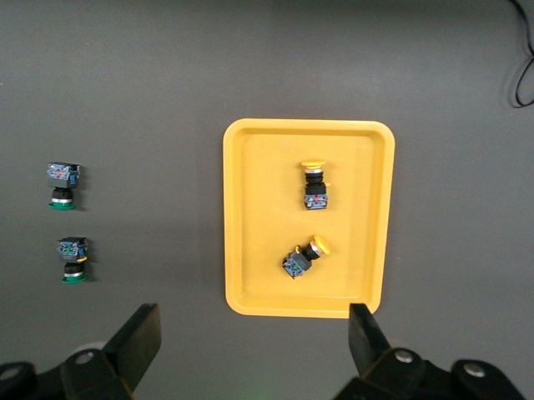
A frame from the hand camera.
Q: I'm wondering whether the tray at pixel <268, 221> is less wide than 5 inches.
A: no
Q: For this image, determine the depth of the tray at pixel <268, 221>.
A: It's 55.2 centimetres away.
